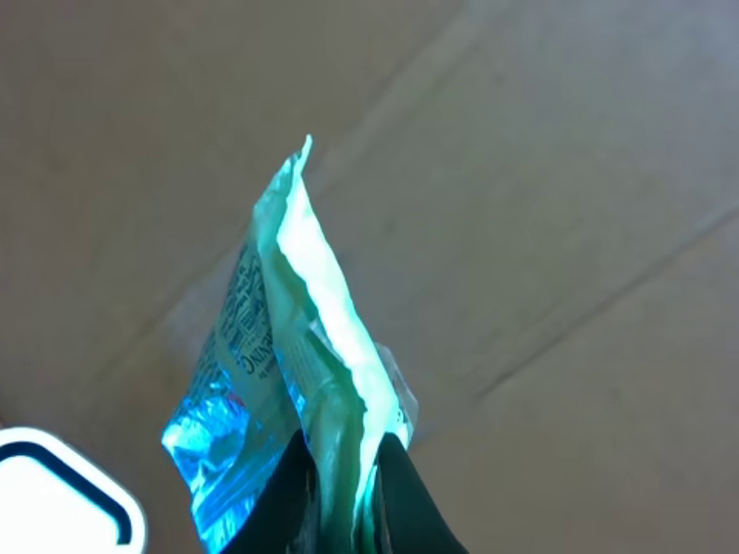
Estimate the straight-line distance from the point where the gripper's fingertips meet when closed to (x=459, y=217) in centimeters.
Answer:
15.9

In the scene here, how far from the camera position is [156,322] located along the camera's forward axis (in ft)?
0.92

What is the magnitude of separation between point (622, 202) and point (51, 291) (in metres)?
0.31

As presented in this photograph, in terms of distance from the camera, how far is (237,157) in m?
0.25

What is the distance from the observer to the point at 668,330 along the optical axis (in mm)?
224

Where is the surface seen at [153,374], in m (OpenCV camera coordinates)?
(-0.127, 0.057, 0.288)

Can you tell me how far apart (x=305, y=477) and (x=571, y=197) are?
189 mm

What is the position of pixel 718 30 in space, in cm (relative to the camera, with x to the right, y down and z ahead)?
(13.7, -9.7, 19.9)

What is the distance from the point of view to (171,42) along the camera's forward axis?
0.817 ft

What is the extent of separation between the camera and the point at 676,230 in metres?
0.22

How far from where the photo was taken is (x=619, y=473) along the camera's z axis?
0.790 ft

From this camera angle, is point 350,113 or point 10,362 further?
point 10,362

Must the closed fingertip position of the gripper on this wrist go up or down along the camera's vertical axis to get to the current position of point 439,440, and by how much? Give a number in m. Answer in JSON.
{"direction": "down", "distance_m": 0.050}

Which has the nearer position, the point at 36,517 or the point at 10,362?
the point at 36,517

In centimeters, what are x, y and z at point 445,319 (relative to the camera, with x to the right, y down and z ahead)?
(3.7, 2.1, 24.5)

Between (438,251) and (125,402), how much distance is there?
20.6 cm

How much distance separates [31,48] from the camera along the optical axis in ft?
0.88

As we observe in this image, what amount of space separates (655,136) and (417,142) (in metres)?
0.10

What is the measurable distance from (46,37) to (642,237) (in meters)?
0.32

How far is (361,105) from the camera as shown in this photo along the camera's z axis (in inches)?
9.19

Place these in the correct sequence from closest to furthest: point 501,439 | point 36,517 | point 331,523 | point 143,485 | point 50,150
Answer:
point 331,523 → point 36,517 → point 501,439 → point 50,150 → point 143,485

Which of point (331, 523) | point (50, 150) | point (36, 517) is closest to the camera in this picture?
point (331, 523)

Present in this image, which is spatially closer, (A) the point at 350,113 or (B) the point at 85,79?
(A) the point at 350,113

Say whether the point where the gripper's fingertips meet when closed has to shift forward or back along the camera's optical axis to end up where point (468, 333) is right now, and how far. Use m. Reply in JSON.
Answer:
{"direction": "forward", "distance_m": 0.149}

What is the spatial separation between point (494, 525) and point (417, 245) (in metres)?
0.15

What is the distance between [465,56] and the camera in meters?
0.22

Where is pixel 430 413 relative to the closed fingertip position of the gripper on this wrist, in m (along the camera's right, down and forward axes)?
(0.034, 0.035, 0.162)
